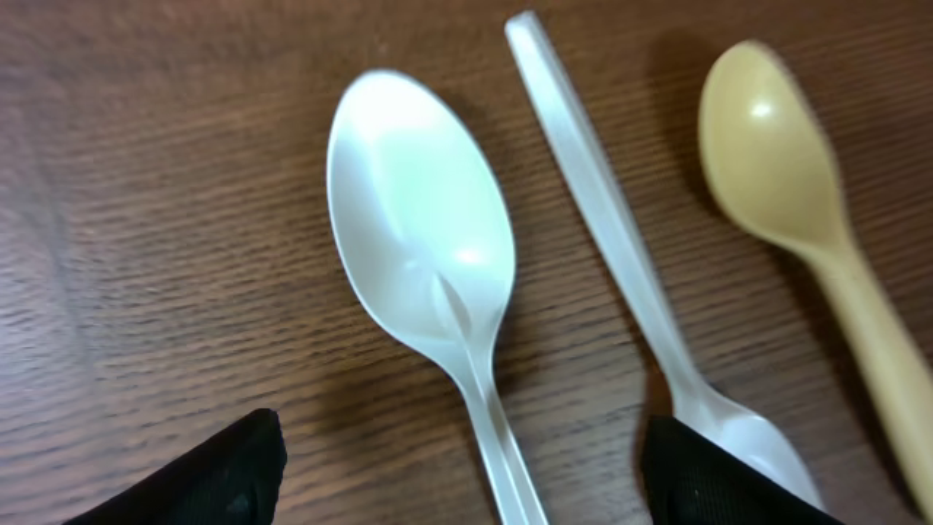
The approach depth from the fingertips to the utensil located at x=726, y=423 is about 0.020 m.
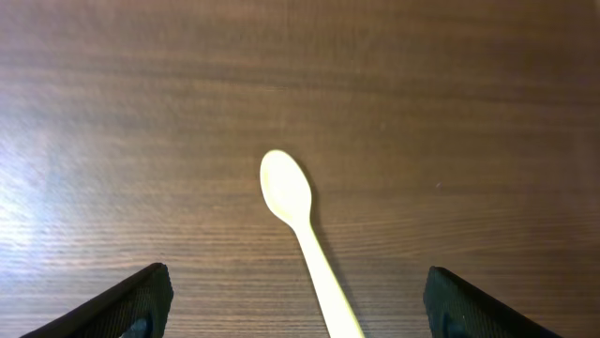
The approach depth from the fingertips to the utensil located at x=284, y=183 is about 0.122 m.
